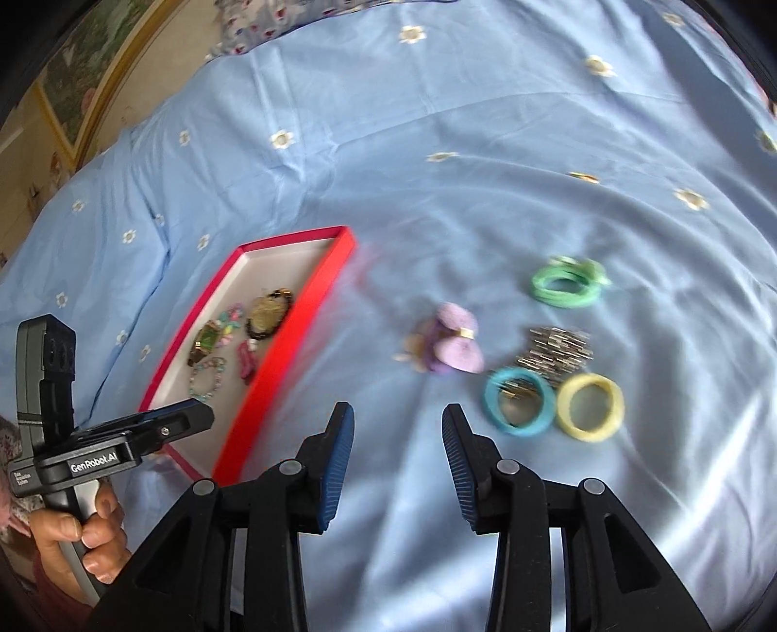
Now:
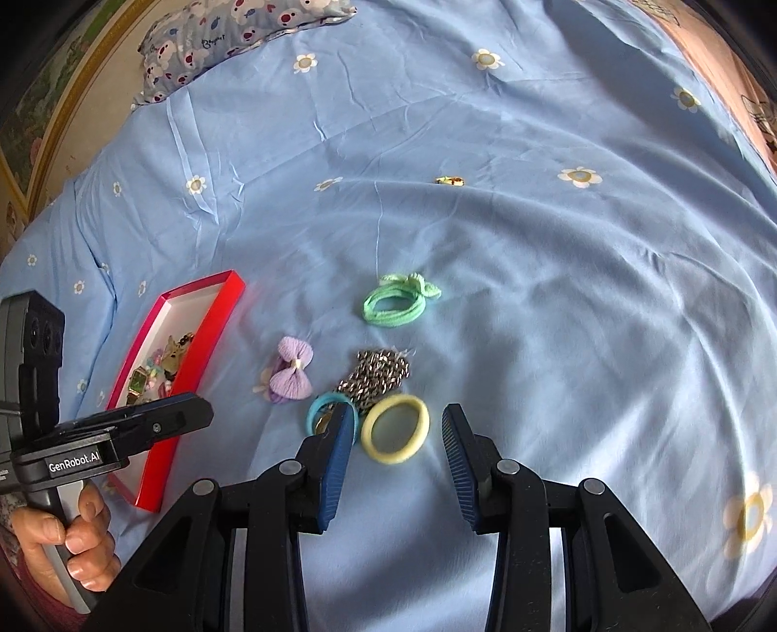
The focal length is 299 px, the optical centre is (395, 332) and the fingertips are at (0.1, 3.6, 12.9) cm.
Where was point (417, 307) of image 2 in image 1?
[591, 292]
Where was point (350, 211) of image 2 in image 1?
[484, 187]
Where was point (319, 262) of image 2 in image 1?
[458, 232]
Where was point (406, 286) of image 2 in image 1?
[577, 270]
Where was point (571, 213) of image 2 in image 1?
[696, 232]
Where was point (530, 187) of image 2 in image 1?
[656, 200]
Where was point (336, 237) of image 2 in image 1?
[475, 210]
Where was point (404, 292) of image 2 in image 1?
[574, 275]
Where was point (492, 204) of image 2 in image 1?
[637, 209]
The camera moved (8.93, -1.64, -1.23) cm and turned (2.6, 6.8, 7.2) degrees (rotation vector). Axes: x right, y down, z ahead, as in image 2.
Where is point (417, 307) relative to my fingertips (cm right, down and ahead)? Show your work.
In image 1: (591, 292)
Lens distortion: too large to triangulate
Depth ≈ 19.0 cm
Right of the camera = (x - centre x) × depth / focal length = (417 - 395) × 19.0 / 299 = 1.4 cm
Down from the camera = (y - centre y) × depth / focal length = (307 - 332) × 19.0 / 299 = -1.6 cm
Offset = (right, down, depth) - fingertips = (1.4, -1.6, 19.0) - (0.1, 3.6, 12.9) = (1.3, -5.2, 6.1) cm
Between the fingers? no
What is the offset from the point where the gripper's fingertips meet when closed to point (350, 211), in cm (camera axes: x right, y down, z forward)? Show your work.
In image 1: (484, 187)
Lens distortion: too large to triangulate
Depth ≈ 30.5 cm
Right of the camera ≈ -4.9 cm
Down from the camera ≈ -13.3 cm
Offset = (right, down, depth) - fingertips = (-4.9, -13.3, 30.5) - (0.1, 3.6, 12.9) = (-5.0, -16.9, 17.6) cm
Between the fingers? no
